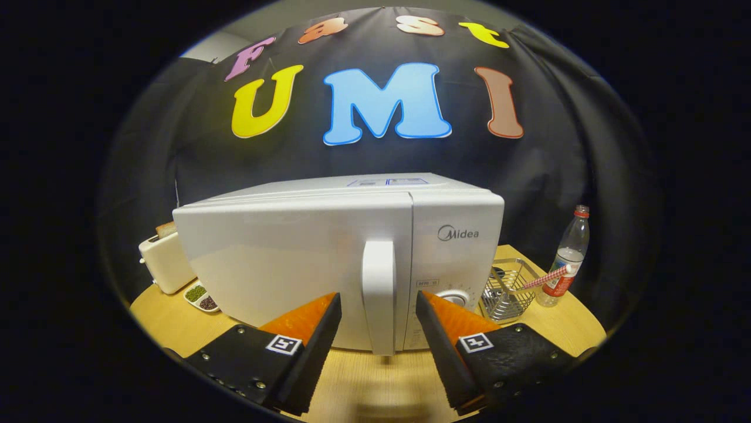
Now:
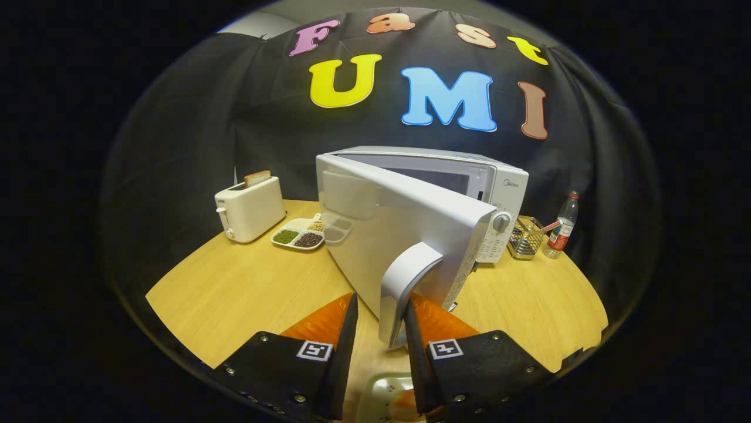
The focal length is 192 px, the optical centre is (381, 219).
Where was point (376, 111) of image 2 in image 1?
[297, 134]
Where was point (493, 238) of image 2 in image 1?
hidden
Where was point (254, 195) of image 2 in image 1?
[163, 248]
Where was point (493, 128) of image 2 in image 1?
[446, 131]
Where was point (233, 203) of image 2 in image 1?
[148, 255]
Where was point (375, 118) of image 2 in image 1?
[296, 142]
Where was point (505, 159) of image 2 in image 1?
[474, 173]
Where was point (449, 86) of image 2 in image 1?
[382, 85]
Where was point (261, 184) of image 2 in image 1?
[168, 237]
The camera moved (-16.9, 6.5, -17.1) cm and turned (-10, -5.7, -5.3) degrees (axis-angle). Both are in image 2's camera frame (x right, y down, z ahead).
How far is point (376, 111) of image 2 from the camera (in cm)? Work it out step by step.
In image 1: (297, 134)
Lens distortion: too large to triangulate
Depth ≈ 62.2 cm
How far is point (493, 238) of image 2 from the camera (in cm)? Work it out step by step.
In image 1: hidden, so can't triangulate
Depth ≈ 34.6 cm
